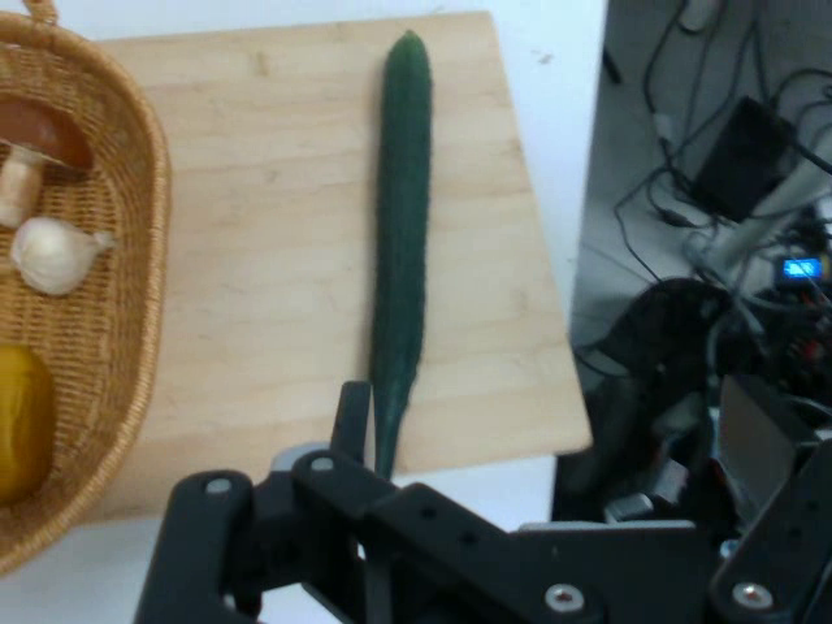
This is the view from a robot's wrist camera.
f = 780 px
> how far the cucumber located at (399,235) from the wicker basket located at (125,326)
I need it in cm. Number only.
19.0
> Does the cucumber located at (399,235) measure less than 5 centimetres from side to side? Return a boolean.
True
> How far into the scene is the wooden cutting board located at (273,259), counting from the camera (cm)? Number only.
55.4
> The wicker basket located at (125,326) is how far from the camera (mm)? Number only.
518
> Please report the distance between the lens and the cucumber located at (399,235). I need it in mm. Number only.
530
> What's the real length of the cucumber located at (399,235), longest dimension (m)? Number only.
0.328
